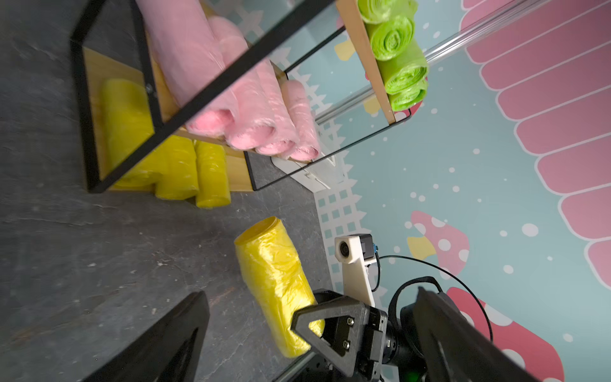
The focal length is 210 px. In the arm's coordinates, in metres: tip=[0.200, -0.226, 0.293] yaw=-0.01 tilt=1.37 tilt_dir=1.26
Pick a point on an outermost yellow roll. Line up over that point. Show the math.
Outermost yellow roll: pixel (268, 258)
Spot straight below the gripper: (78, 356)
Offset right in the image ~ 0.047 m
Offset up in the image ~ 0.059 m
Image right, in the arm's axes = (cos(yaw), sin(yaw)) = (cos(-0.01), sin(-0.01)) = (1.000, -0.010)
Image up, in the arm's axes = (-sin(yaw), cos(yaw)) = (0.010, 1.000)
Move = offset right * image right + offset up * image up = 0.047 * (1.000, -0.010) + 0.059 * (0.010, 1.000) = (0.048, 0.059) m
Target = tip + move = (0.200, -0.226) + (0.048, 0.059) = (0.248, -0.167) m
Distance to move = sqrt(0.048**2 + 0.059**2) = 0.076 m
Lined up before moving (within 0.02 m)? 0.076 >= 0.02, so no
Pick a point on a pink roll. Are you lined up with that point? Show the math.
Pink roll: pixel (306, 152)
Spot straight below the gripper: (78, 356)
Offset right in the image ~ 0.099 m
Offset up in the image ~ 0.254 m
Image right, in the arm's axes = (cos(yaw), sin(yaw)) = (cos(-0.01), sin(-0.01)) = (1.000, -0.010)
Image up, in the arm's axes = (-sin(yaw), cos(yaw)) = (0.010, 1.000)
Move = offset right * image right + offset up * image up = 0.099 * (1.000, -0.010) + 0.254 * (0.010, 1.000) = (0.102, 0.253) m
Target = tip + move = (0.200, -0.226) + (0.102, 0.253) = (0.302, 0.027) m
Distance to move = sqrt(0.102**2 + 0.253**2) = 0.273 m
Lined up (within 0.02 m)? 0.273 >= 0.02, so no
